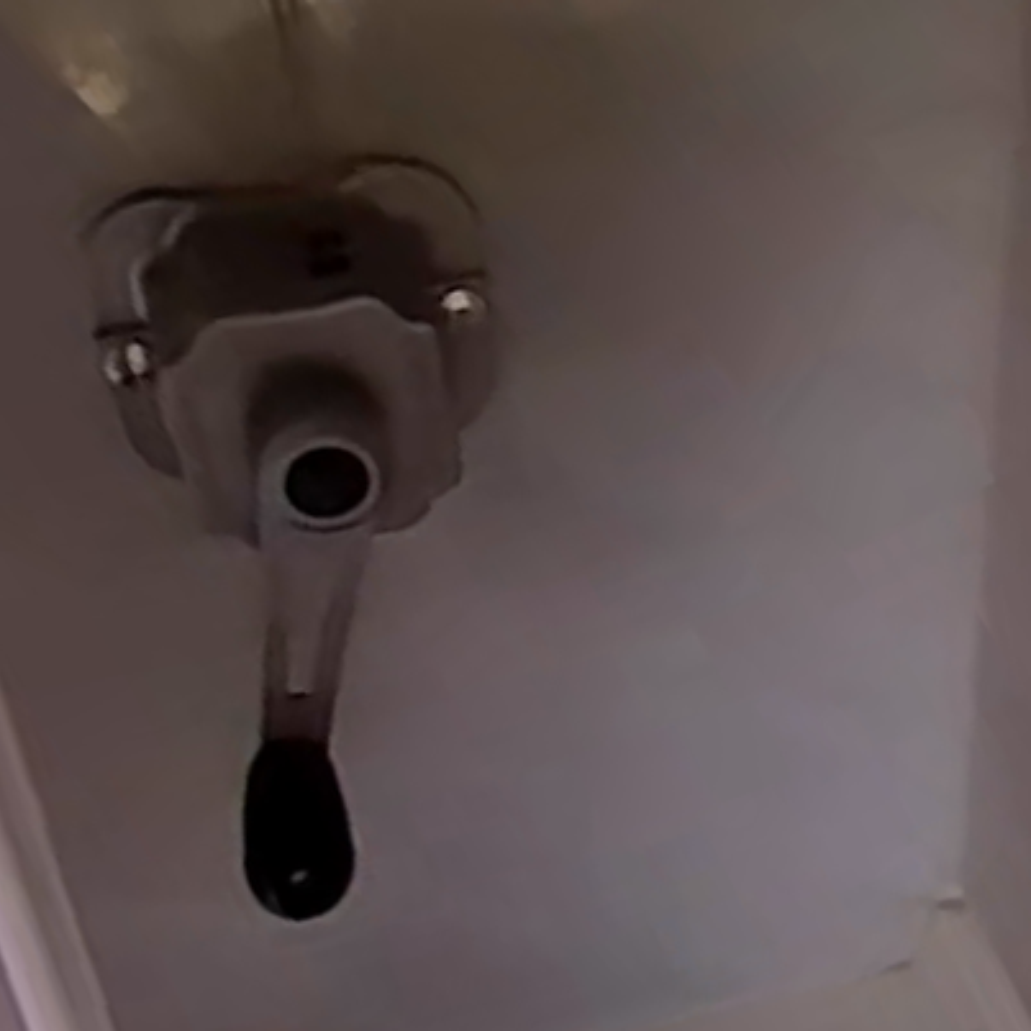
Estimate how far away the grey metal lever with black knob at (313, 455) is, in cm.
51.6
